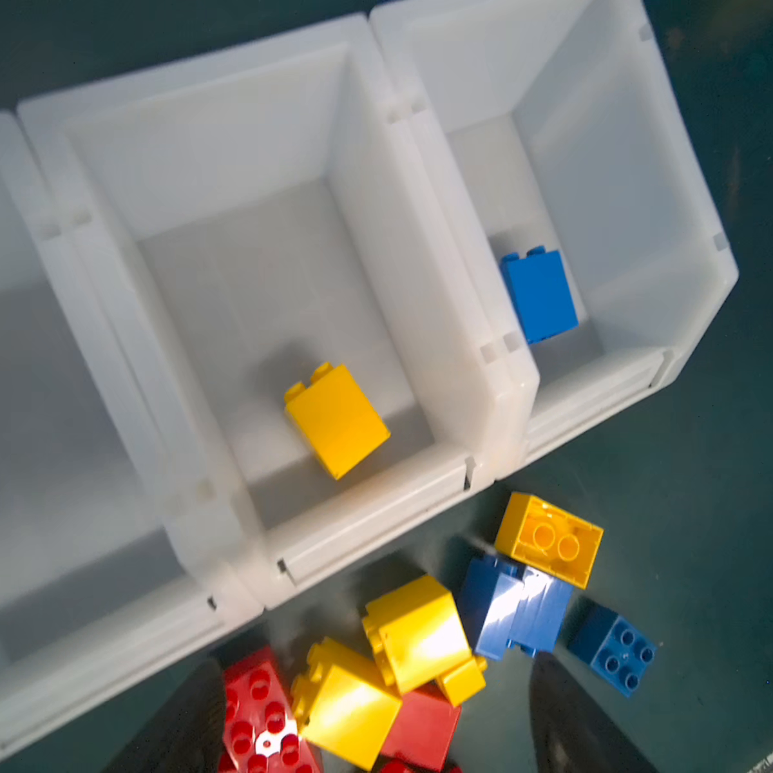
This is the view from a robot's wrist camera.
Operator: If the blue lego at pixel [540, 295] is tapped gently on its left side as the camera sees it, so it shifts a bit, are the yellow lego at pixel [335, 417] and the blue lego at pixel [540, 295] further apart or closer together afterwards?
Robot: further apart
Operator: If the photo were a map with north at the top, would the yellow lego at pixel [335, 417] be south of the blue lego at pixel [540, 295]?
Robot: yes
Operator: With pixel x growing to the right, is the x of the blue lego at pixel [540, 295] minus the x of the yellow lego at pixel [335, 417] positive or negative?
Robot: positive
